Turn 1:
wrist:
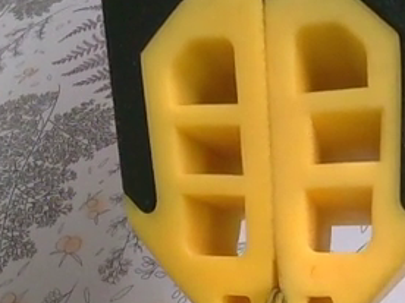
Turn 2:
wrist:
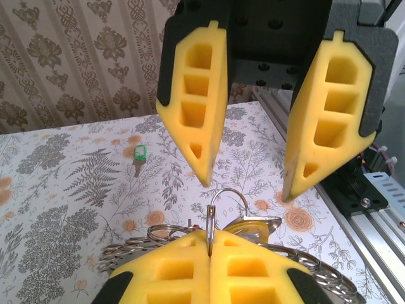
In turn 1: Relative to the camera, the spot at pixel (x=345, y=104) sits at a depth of 0.082 metres.
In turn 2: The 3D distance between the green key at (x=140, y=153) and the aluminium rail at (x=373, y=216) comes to 0.408 metres.
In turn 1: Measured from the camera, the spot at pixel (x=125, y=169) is 0.098 metres away.
